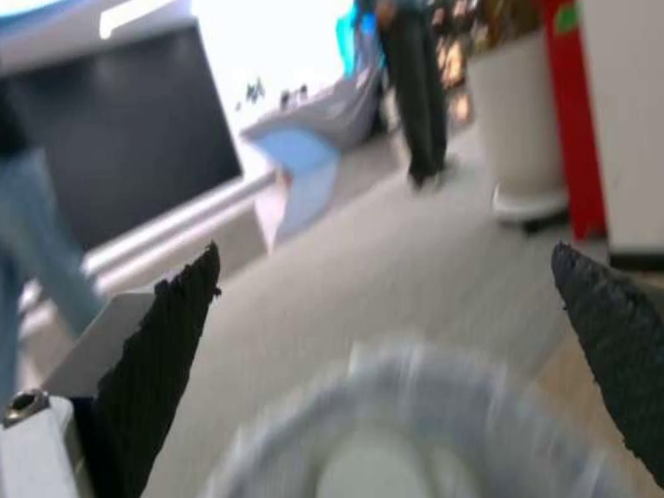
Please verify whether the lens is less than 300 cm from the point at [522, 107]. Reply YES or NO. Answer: YES
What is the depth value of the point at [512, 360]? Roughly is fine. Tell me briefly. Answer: Depth: 85 cm.
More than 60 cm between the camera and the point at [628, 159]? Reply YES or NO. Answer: YES
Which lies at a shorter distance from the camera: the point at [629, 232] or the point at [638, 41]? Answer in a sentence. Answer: The nearer one is the point at [638, 41].
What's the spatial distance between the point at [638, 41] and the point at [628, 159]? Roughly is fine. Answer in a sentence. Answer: That's roughly 19 cm.
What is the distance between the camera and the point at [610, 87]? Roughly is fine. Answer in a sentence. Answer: The point at [610, 87] sits about 84 cm away.
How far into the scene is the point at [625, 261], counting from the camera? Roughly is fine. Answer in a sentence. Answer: It's 92 cm away.
